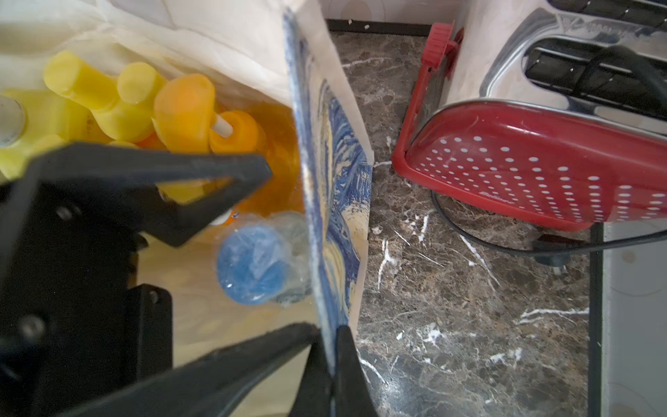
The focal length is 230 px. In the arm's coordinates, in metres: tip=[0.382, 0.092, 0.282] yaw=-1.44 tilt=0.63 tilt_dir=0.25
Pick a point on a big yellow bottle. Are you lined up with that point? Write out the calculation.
Big yellow bottle: pixel (73, 79)
Spot straight below the gripper: (349, 273)
Error right in the picture ≈ -0.174 m
Error up in the picture ≈ 0.137 m
Picture right, in the arm's axes = (cos(yaw), sin(yaw)) = (cos(-1.44), sin(-1.44)) = (0.130, -0.991)
Picture up, in the arm's axes = (-sin(yaw), cos(yaw)) = (0.991, 0.130)
Move = error right * picture right + error up * picture up = -0.174 * (0.130, -0.991) + 0.137 * (0.991, 0.130) = (0.113, 0.190) m
New position = tip + move = (0.382, 0.092) + (0.113, 0.190) = (0.495, 0.282) m
Distance to move = sqrt(0.113^2 + 0.190^2) = 0.221 m
Lined up (within 0.02 m)? 0.221 >= 0.02, so no
